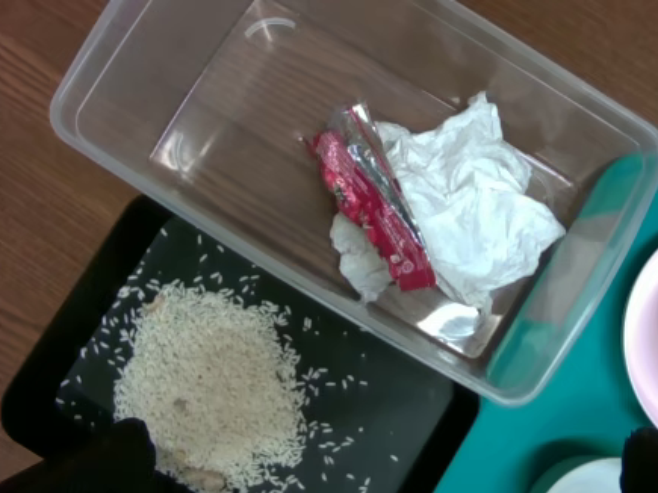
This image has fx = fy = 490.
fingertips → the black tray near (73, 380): 34.3cm
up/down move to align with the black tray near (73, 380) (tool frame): 15.0cm down
